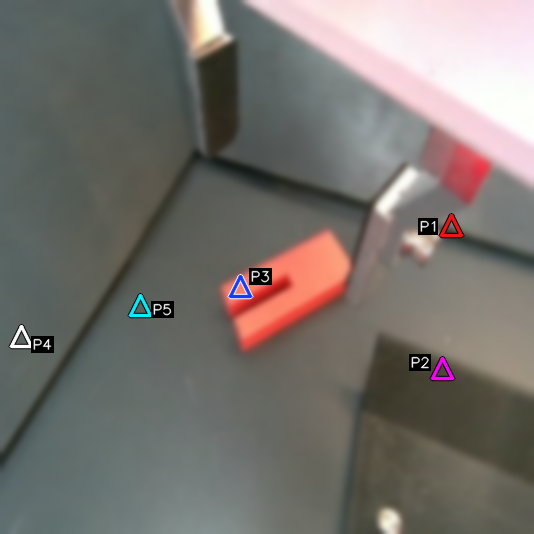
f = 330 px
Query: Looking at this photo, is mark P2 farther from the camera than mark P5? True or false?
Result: False.
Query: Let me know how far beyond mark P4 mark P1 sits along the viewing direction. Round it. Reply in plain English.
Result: Looks like 7 cm.
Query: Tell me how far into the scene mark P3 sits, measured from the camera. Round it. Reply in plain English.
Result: Maybe 25 cm.
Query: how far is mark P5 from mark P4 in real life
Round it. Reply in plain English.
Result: They're about 8 cm apart.
